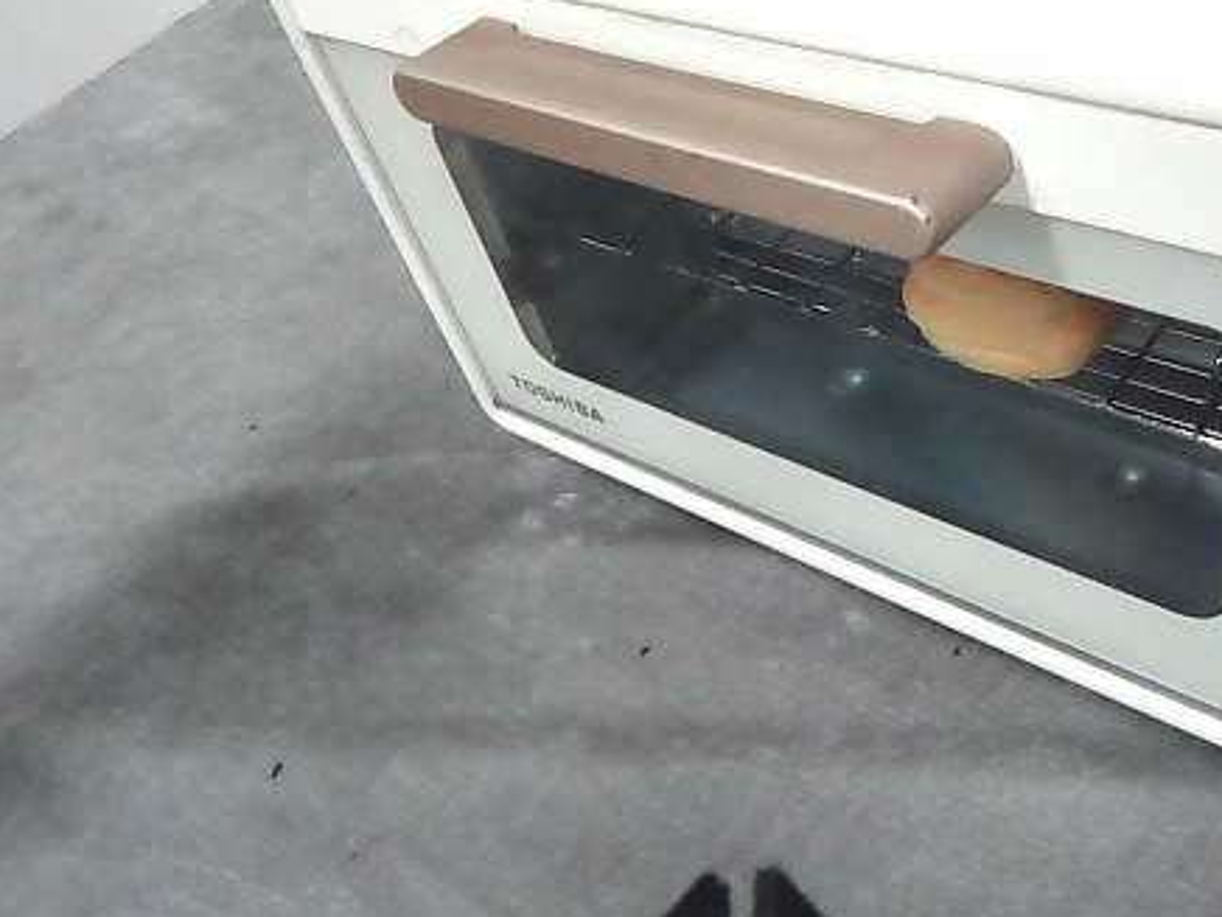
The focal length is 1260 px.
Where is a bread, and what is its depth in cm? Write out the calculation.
Position in the image: (1004, 318)
Opposite edges: (904, 297), (1096, 351)
Apparent size = sqrt((1096 - 904)^2 + (351 - 297)^2) = 199 px
Real size ≈ 4.9 cm
Depth = focal length * real size / apparent size = 1260 * 4.9 / 199 = 31.0 cm
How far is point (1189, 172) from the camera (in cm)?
20.2
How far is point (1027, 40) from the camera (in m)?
0.206
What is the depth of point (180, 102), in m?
0.720
